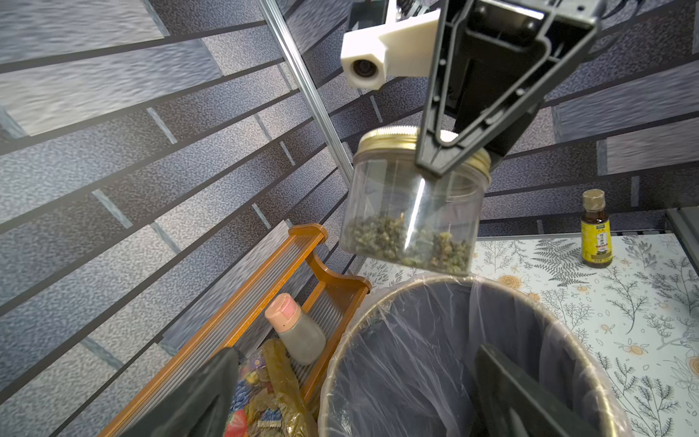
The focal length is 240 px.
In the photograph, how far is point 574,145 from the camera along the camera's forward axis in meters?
0.526

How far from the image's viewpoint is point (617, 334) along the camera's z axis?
1.294 ft

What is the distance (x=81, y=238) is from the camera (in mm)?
390

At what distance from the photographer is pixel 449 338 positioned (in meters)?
0.316

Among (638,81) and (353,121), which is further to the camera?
(353,121)

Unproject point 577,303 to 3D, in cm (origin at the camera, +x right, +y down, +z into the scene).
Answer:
(41.8, 15.2, 45.8)

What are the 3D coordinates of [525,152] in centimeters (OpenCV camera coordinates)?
(40.8, -14.2, 58.0)

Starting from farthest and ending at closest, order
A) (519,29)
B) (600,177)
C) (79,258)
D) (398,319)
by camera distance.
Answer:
(600,177) > (79,258) > (398,319) > (519,29)

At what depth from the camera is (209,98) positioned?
0.560 metres

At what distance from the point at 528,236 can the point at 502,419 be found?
686 mm

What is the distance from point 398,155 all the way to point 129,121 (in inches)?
22.03

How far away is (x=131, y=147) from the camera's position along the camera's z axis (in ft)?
1.475

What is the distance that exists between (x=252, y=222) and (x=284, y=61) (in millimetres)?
456

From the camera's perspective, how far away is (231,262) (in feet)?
1.848

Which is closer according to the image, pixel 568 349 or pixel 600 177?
pixel 568 349

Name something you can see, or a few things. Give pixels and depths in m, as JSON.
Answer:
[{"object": "gold screw lid", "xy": [394, 141], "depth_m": 0.126}]

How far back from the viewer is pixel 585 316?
43.5cm

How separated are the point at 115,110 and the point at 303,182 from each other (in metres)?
0.416
